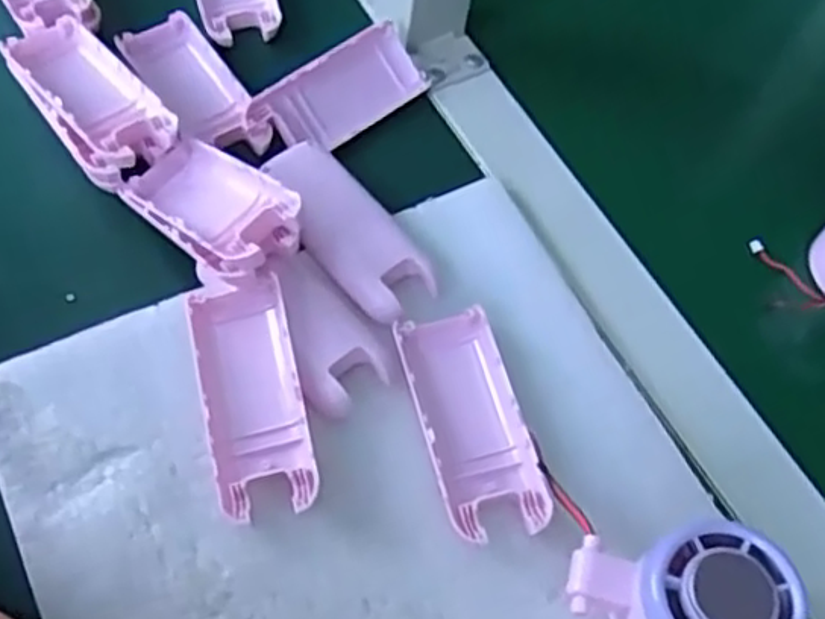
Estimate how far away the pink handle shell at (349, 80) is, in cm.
47.0
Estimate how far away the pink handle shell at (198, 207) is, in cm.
41.4
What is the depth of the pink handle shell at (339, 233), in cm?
42.3
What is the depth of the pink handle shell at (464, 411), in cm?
38.6
